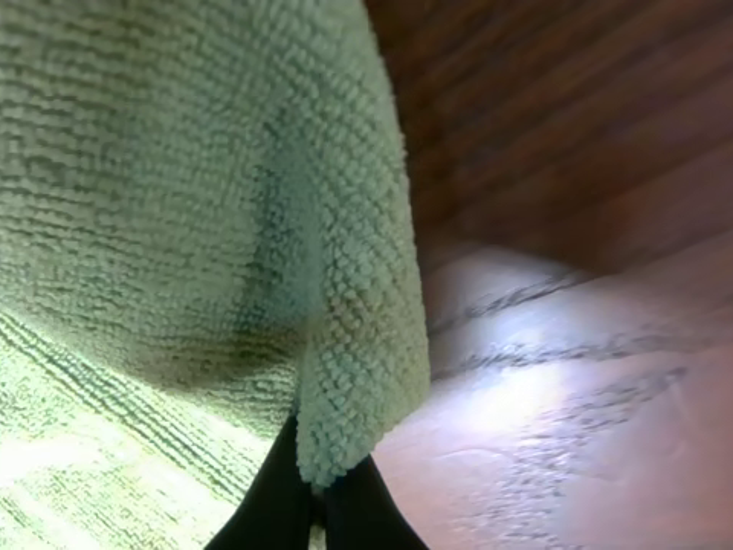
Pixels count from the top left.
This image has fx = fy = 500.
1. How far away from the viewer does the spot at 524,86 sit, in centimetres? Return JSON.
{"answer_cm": 6.9}
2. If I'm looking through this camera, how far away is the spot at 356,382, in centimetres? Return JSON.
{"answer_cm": 7.9}
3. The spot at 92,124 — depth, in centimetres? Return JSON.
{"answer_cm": 7.4}
